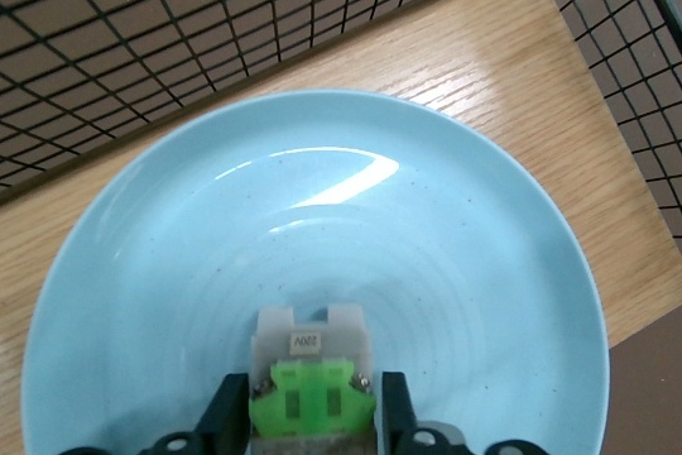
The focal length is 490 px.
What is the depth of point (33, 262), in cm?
16.4
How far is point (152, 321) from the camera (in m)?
0.17
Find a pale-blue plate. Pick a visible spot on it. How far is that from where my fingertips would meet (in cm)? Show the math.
Where the fingertips would meet: at (316, 400), depth ≈ 16.4 cm
Pale-blue plate: at (318, 223), depth ≈ 17.2 cm
Ahead = object depth - fingertip depth = 17.2 - 16.4 = 0.8 cm
Right of the fingertips ≈ 0.0 cm
Down from the fingertips ≈ -6.0 cm
Straight-line distance = √(ahead² + right² + down²) = √(0.8² + 0.0² + (-6.0)²) = 6.1 cm
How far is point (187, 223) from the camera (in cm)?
16.6
